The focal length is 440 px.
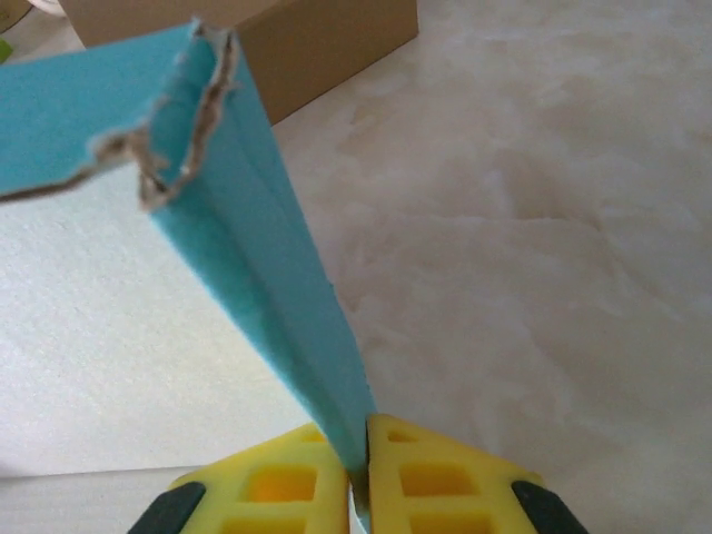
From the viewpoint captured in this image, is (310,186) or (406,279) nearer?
(406,279)

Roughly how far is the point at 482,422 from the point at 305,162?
139mm

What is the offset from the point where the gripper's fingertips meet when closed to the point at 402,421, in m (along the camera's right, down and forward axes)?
(0.008, -0.006, -0.007)

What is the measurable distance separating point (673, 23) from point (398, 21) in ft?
0.43

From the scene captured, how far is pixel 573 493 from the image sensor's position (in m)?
0.12

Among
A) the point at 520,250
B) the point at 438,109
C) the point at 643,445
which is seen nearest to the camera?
the point at 643,445

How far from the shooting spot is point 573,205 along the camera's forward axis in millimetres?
171

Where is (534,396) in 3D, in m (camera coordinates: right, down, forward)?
(0.057, 0.040, 0.140)

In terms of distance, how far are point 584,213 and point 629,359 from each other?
2.32 inches

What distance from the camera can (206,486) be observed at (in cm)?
6.3

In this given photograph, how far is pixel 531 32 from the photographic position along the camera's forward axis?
226 mm

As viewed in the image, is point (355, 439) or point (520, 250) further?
point (520, 250)

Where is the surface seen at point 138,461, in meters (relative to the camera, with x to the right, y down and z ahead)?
(-0.073, 0.063, 0.145)

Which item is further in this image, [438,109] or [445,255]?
[438,109]

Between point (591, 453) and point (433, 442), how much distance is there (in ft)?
0.27

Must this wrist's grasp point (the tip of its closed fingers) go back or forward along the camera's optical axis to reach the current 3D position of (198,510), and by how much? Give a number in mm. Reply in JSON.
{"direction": "back", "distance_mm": 36}

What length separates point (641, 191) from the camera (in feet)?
0.55

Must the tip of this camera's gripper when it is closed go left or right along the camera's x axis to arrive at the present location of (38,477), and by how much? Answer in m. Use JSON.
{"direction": "left", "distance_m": 0.117}

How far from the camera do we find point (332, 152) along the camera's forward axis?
0.21 metres

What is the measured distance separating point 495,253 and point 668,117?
99mm

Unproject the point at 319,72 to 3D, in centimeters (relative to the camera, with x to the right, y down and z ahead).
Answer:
(-1.9, -10.1, 22.2)

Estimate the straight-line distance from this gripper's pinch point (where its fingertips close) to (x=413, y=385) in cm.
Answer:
5.9

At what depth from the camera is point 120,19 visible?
0.21 meters

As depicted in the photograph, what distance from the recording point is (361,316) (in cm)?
16.6

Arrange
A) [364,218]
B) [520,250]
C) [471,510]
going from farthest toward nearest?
[364,218]
[520,250]
[471,510]

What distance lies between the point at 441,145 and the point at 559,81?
0.07m

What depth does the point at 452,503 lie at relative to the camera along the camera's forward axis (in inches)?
2.32
